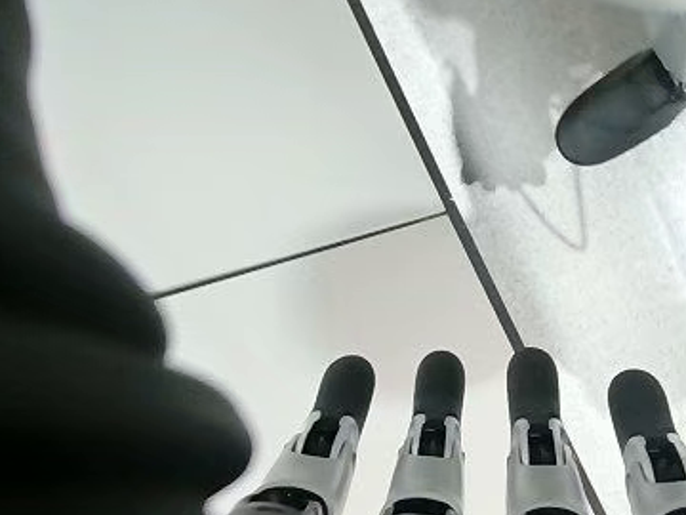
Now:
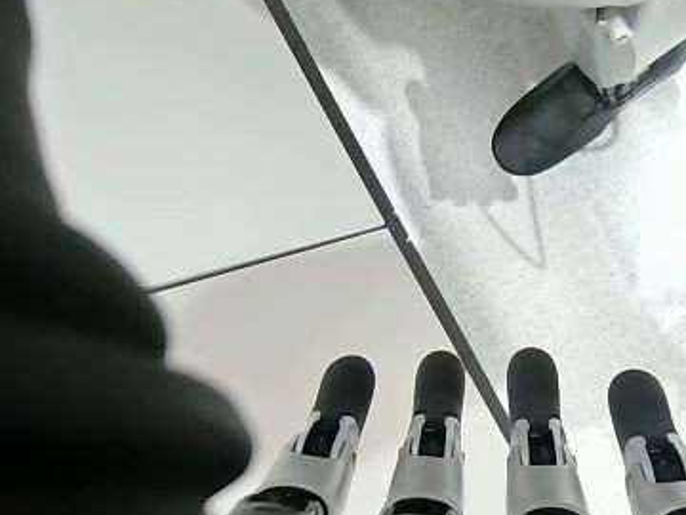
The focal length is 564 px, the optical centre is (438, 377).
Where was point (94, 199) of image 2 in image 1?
[186, 186]
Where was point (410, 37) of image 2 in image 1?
[478, 21]
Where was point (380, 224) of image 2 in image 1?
[440, 211]
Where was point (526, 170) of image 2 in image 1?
[589, 160]
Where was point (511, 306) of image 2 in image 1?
[564, 297]
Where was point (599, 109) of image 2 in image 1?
[670, 101]
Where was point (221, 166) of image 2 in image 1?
[297, 154]
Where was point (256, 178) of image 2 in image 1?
[328, 165]
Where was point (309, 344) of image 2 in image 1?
[374, 331]
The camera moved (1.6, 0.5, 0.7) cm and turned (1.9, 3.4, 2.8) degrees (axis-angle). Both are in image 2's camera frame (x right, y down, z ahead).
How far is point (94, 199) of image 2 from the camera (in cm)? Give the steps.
Match in image 1: (186, 186)
Lens distortion: small
With the camera's turn undone = (186, 186) rotated by (-1.9, -3.4, -2.8) degrees = (139, 215)
Disparity in x = 139 − 94 = 45 px
Pixels from centre = 139 − 438 = -299 px
Depth = (focal length × move right − pixels from centre × move ahead) / disparity = (564 × 1.6 − (-299) × 0.7) / 45 = (902.4 − (-209.3)) / 45 = 1111.7 / 45 = 24.7 cm
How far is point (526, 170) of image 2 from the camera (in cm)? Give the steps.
Match in image 1: (589, 160)
Lens distortion: small
With the camera's turn undone = (589, 160) rotated by (-1.9, -3.4, -2.8) degrees = (542, 178)
Disparity in x = 542 − 526 = 16 px
Pixels from centre = 542 − 438 = 104 px
Depth = (focal length × move right − pixels from centre × move ahead) / disparity = (564 × 1.6 − 104 × 0.7) / 16 = (902.4 − 72.8) / 16 = 829.6 / 16 = 51.9 cm
